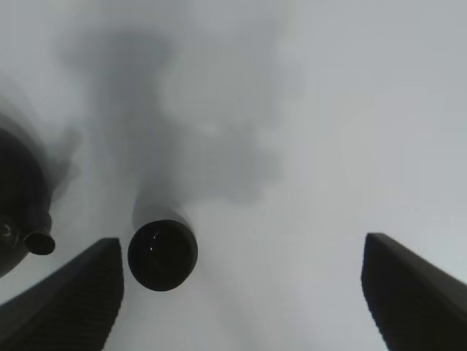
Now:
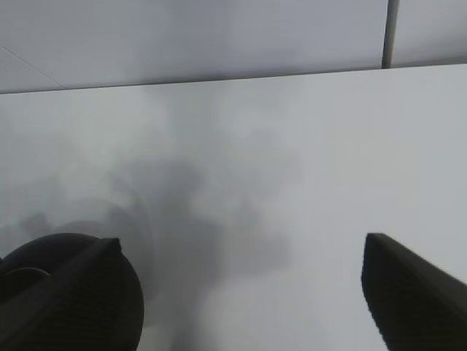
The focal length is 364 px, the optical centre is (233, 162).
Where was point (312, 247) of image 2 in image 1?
[331, 102]
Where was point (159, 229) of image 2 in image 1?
[138, 68]
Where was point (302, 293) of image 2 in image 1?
[312, 154]
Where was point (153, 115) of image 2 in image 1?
out of view
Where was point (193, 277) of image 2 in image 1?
[181, 129]
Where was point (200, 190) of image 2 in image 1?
[192, 20]
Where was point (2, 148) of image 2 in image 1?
out of view
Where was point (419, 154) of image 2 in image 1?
out of view
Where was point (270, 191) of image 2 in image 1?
[285, 27]
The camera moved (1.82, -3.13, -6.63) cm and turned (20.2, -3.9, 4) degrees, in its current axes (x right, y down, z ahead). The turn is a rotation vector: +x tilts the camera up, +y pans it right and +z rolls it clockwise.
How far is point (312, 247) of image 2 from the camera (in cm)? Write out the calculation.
In image 1: (331, 102)
Lens distortion: small
With the camera's turn undone = (331, 102) rotated by (-20.2, 3.9, -4) degrees = (358, 224)
Parallax in x = 358 - 312 = 46 px
Pixels from centre = 358 - 233 = 125 px
Depth = (focal length × move right - pixels from centre × move ahead) / parallax = (364 × 1.82 - 125 × (-6.63)) / 46 = (662.48 - (-828.75)) / 46 = 1491.23 / 46 = 32.4 cm
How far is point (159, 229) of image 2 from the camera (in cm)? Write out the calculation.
In image 1: (138, 68)
Lens distortion: small
With the camera's turn undone = (138, 68) rotated by (-20.2, 3.9, -4) degrees = (165, 205)
Parallax in y = 205 - 229 = -24 px
Pixels from centre = 205 - 162 = 43 px
Depth = (focal length × move down - pixels from centre × move ahead) / parallax = (364 × (-3.13) - 43 × (-6.63)) / (-24) = (-1139.32 - (-285.09)) / (-24) = -854.23 / (-24) = 35.6 cm
